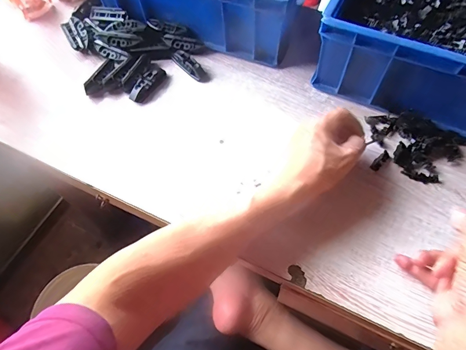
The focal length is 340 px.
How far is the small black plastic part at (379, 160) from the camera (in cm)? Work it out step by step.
Opposite edges: (388, 152), (371, 169)
Actual span ≈ 3.2 cm
Apparent span = √((388 - 371)² + (169 - 152)²) = 24 px
Distance = focal length × actual span / apparent span = 340 × 3.2 / 24 = 45.3 cm
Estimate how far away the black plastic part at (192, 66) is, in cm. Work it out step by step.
Opposite edges: (175, 51), (207, 81)
Actual span ≈ 6.8 cm
Apparent span = √((207 - 175)² + (81 - 51)²) = 44 px
Distance = focal length × actual span / apparent span = 340 × 6.8 / 44 = 52.5 cm
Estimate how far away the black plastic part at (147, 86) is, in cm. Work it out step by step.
Opposite edges: (130, 99), (162, 68)
Actual span ≈ 6.8 cm
Apparent span = √((162 - 130)² + (99 - 68)²) = 45 px
Distance = focal length × actual span / apparent span = 340 × 6.8 / 45 = 51.4 cm
